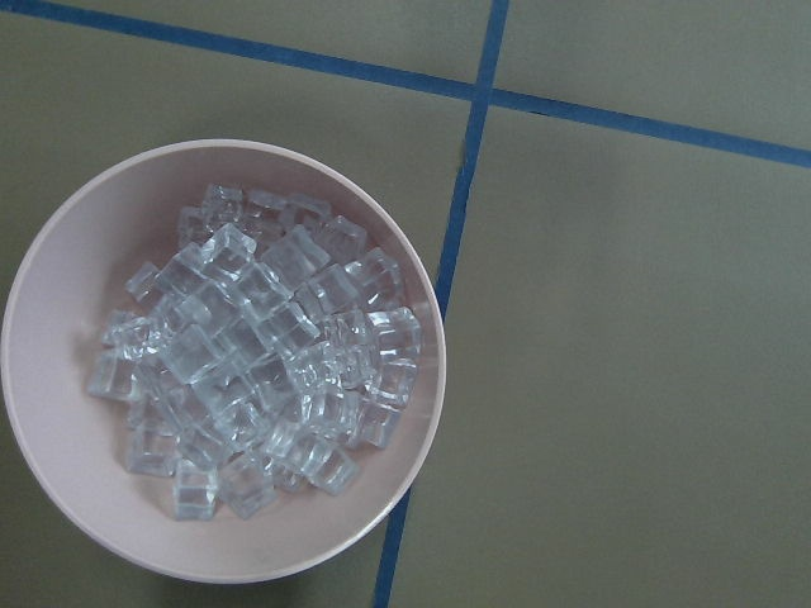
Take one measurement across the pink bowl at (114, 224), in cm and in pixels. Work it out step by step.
Actual size ≈ 20.0 cm
Opposite edges: (223, 139), (223, 582)
Apparent size = 582 − 139 = 443 px
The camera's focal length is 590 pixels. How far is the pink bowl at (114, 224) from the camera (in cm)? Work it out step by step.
Distance = focal length × actual size / apparent size = 590 × 20.0 / 443 = 26.6 cm
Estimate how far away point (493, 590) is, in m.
0.365
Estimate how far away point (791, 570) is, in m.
0.364
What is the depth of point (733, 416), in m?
0.360
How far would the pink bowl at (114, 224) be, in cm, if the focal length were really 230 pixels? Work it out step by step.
Distance = focal length × actual size / apparent size = 230 × 20.0 / 443 = 10.4 cm
